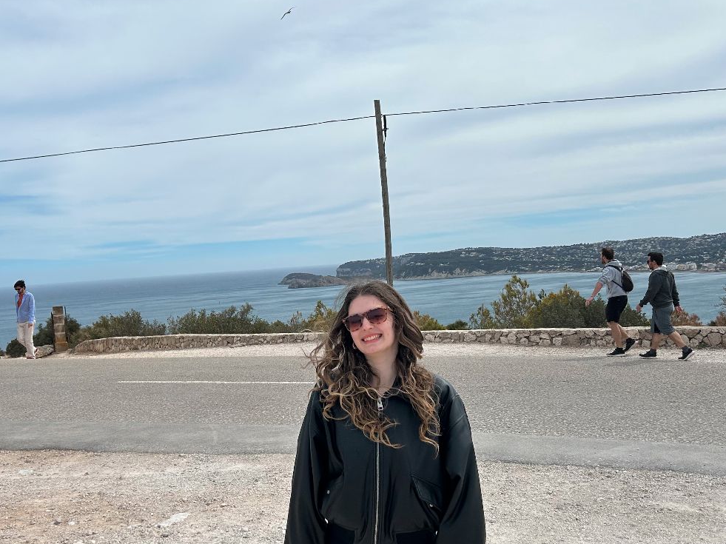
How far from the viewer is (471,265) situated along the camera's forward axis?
162 ft

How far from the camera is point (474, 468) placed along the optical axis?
2.52m

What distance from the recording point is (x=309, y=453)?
8.16ft

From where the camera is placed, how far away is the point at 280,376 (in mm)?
11911

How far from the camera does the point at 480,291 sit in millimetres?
73632

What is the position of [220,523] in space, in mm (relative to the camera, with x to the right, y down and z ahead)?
(-967, 1705, 5214)

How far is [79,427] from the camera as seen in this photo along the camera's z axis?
843cm

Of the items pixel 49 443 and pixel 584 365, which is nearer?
pixel 49 443

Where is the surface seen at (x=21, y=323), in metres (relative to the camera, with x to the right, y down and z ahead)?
(-7.16, 1.09, 16.15)

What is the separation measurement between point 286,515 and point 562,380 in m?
6.00

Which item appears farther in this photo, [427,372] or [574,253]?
[574,253]

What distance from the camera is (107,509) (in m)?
5.57

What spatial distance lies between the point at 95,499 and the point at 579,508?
3555 mm

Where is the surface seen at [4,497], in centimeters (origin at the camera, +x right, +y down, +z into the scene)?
(-280, 176, 596)

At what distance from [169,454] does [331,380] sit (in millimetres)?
5118

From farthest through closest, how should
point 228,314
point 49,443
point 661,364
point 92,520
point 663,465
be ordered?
point 228,314
point 661,364
point 49,443
point 663,465
point 92,520

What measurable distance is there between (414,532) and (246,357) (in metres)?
12.2

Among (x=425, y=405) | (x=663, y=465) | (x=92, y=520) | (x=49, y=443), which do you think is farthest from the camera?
(x=49, y=443)

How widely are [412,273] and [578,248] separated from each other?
18.0m

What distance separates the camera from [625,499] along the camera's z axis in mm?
5558

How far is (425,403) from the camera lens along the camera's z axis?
2.48 metres

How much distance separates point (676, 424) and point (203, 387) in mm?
6249
